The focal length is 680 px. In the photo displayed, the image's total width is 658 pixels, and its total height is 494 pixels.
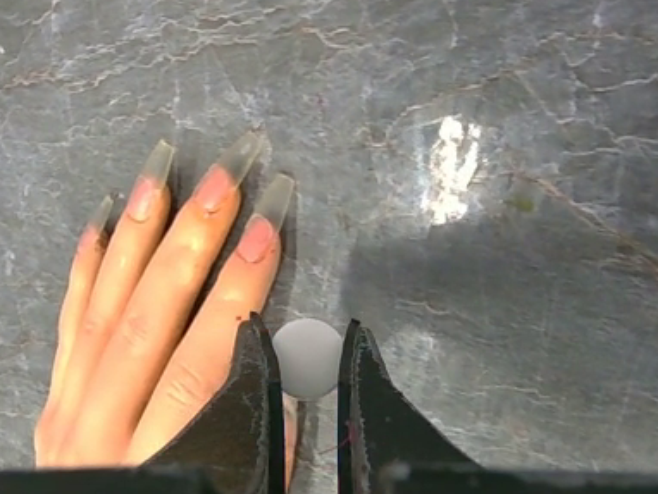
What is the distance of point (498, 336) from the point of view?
150 millimetres

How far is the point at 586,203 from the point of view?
0.13 metres

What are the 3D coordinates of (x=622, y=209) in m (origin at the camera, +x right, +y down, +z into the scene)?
(0.056, -0.007, 0.129)

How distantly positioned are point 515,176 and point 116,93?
11.5 cm

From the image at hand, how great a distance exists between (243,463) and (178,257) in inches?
4.12

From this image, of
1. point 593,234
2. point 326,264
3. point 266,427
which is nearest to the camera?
point 266,427

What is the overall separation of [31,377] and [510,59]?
0.21m

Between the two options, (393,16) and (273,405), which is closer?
(273,405)

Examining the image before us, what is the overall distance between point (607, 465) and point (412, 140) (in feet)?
0.27

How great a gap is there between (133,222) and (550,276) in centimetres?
10.9

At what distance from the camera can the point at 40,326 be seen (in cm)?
24.0

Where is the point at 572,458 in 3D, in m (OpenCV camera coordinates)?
(0.054, 0.047, 0.148)

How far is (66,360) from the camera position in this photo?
20.6cm

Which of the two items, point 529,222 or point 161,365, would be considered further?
point 161,365

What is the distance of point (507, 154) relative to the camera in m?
0.14

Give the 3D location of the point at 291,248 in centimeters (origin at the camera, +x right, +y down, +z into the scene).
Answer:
(-0.9, 0.0, 17.2)

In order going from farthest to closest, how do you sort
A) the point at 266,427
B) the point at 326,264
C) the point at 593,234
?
the point at 326,264
the point at 593,234
the point at 266,427

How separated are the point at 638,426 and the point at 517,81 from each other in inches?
2.95

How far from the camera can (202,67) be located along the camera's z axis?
0.17 metres

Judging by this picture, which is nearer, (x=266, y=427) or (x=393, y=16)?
(x=266, y=427)

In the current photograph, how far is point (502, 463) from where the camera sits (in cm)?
15.8

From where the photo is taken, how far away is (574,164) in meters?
0.13

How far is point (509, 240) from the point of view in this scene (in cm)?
14.3
